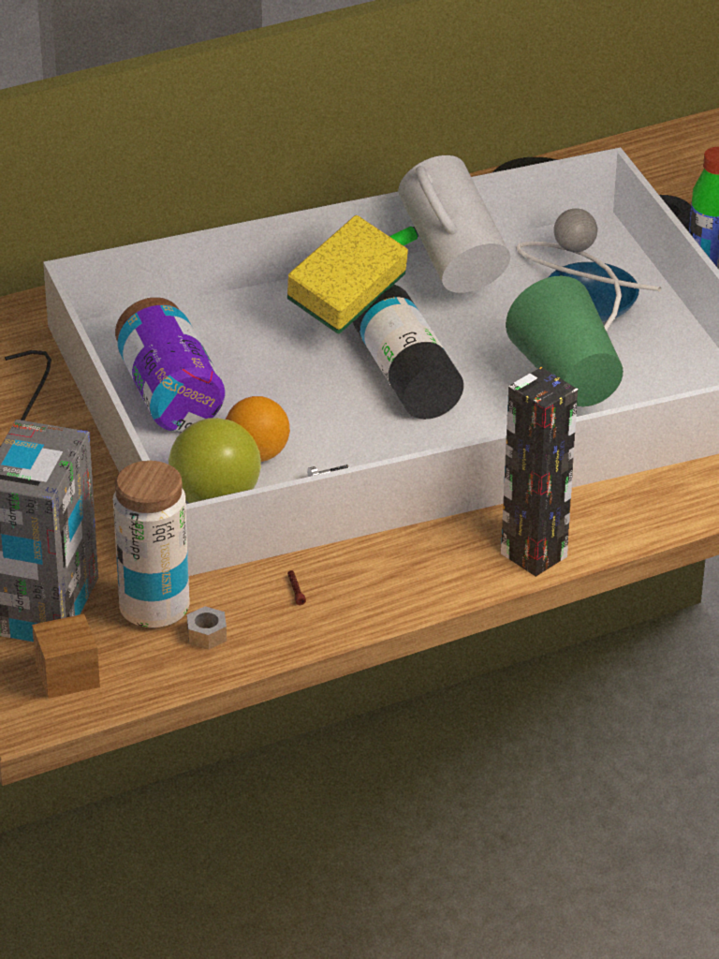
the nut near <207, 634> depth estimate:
2.53 metres
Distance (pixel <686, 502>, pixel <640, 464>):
0.06 metres
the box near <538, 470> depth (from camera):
2.54 metres
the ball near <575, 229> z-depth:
2.90 metres
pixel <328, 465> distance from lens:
2.73 metres
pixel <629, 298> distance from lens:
2.91 metres
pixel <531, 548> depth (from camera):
2.60 metres
